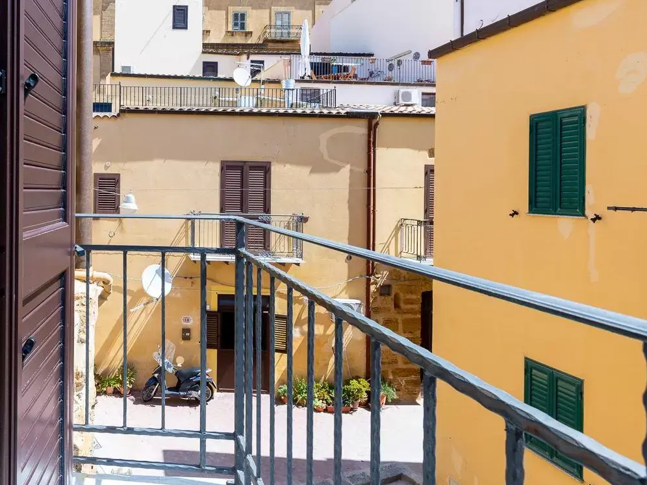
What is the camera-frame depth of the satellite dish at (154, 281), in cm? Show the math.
Edge pixels: (156, 263), (156, 299)
Actual size across the line of sight ≈ 33.0 cm
Size in pixels = 299 - 263 = 36 px
Focal length ≈ 540 px
Distance = focal length × actual size / size in pixels = 540 × 33.0 / 36 = 495.0 cm
